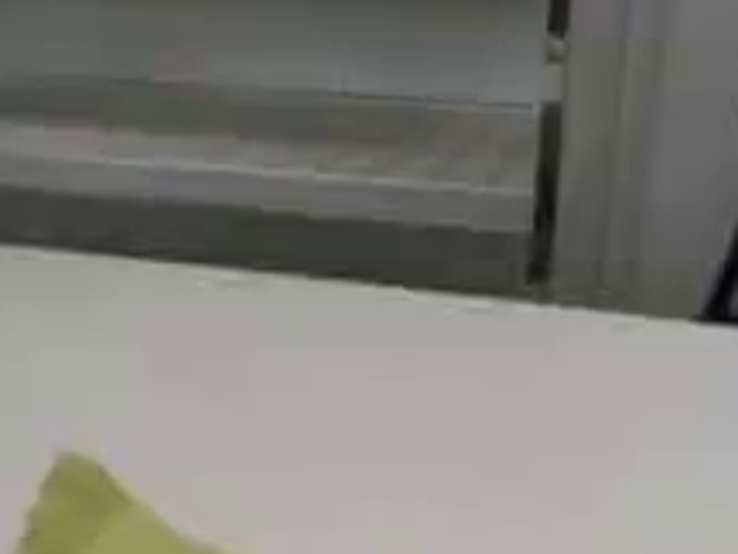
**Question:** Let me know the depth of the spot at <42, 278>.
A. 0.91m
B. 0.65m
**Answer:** B

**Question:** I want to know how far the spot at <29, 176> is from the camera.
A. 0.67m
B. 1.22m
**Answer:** B

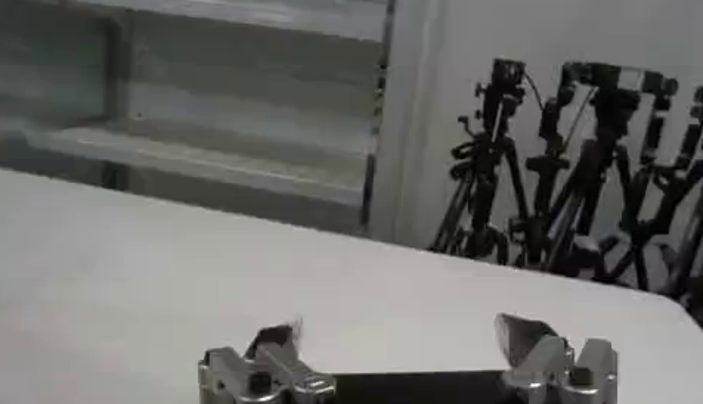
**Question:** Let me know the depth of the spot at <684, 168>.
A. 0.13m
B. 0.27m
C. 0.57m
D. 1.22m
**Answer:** D

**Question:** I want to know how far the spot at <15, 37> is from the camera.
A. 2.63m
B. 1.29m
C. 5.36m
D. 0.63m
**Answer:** B

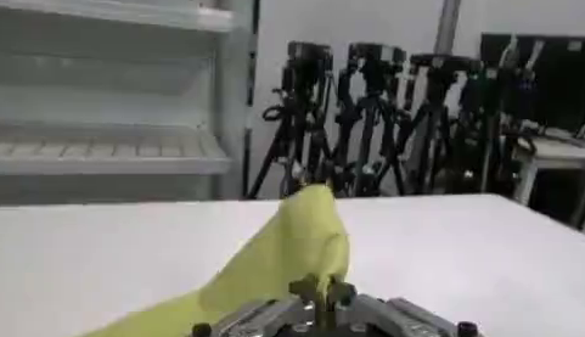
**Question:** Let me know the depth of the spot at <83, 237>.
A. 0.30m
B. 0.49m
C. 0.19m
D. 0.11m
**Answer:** B

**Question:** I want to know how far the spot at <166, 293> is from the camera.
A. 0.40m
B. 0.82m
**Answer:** A

